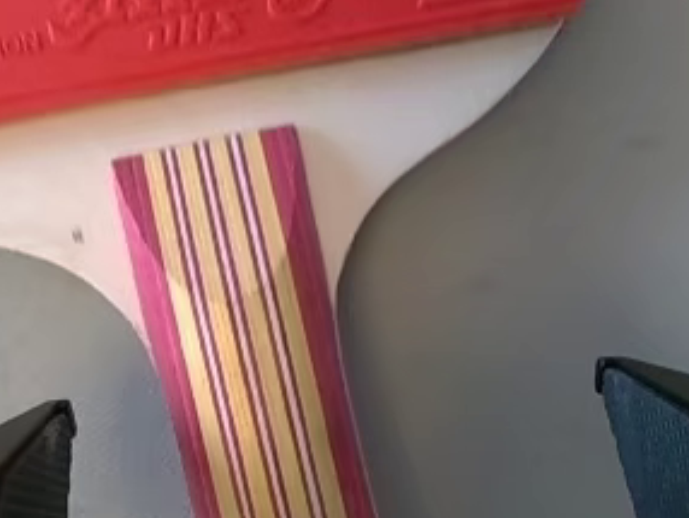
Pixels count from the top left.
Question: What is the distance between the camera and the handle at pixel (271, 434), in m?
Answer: 0.132 m

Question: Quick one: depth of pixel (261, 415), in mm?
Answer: 132 mm

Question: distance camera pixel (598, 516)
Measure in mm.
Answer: 154 mm

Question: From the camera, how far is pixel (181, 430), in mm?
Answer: 132 mm

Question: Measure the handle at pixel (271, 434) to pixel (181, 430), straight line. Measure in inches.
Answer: 0.5 in

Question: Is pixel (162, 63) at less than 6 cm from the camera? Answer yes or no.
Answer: No

